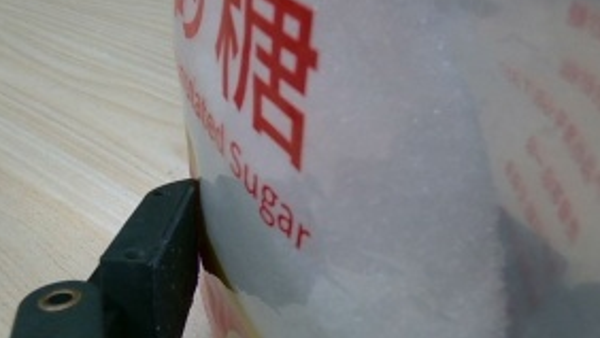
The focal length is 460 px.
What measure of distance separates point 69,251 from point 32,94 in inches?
4.81

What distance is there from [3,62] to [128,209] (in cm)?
16.1

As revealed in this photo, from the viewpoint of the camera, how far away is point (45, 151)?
0.203 m

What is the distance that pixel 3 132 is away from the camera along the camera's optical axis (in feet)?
0.696

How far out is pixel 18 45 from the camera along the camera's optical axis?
283mm

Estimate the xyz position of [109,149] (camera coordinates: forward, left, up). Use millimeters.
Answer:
(206, 87, 9)

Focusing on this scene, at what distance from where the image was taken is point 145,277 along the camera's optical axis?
65 mm

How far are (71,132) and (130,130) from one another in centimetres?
2.8

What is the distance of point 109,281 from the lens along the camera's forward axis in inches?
2.58

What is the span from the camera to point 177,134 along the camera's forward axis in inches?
8.60

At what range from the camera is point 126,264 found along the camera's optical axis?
0.213ft

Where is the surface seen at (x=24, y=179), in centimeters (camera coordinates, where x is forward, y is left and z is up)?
(18.8, 11.6, -0.4)

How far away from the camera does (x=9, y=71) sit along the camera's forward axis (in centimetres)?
25.7
